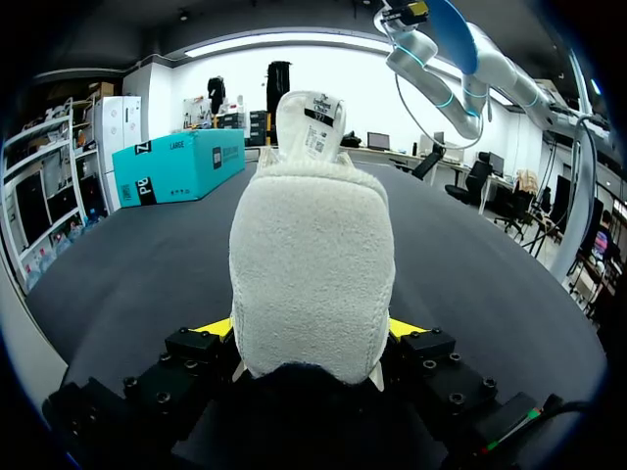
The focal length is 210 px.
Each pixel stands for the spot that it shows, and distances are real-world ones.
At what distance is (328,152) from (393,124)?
132.46 inches

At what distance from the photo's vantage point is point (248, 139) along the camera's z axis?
2519mm

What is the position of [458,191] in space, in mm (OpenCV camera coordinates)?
(2094, -693, 2344)

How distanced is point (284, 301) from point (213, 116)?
2904 millimetres

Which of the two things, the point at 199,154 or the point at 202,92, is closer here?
the point at 199,154

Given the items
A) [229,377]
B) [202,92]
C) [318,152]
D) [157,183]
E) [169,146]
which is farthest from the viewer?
[202,92]

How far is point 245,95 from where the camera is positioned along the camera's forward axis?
252.8cm

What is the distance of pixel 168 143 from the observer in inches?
12.88

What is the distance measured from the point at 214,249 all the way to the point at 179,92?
3.987 m

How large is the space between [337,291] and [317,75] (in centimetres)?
340.0

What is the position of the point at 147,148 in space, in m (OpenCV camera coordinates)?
(-0.372, -0.208, 0.323)

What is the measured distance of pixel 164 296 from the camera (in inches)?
6.19

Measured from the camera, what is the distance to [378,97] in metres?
2.527

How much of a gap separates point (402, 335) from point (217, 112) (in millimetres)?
2866

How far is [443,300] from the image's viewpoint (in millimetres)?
165

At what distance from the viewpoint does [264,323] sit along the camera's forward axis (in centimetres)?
6.0

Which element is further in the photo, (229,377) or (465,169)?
(465,169)

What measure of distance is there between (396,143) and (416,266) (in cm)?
330.6

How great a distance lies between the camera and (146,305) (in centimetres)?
14.1

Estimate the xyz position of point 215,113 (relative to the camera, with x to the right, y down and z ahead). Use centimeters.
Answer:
(-122.1, -160.6, 204.8)

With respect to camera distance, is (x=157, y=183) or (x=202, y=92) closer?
(x=157, y=183)

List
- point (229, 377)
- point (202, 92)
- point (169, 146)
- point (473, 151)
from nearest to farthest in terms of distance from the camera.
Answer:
point (229, 377), point (169, 146), point (202, 92), point (473, 151)

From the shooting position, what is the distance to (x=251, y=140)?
251.0 cm
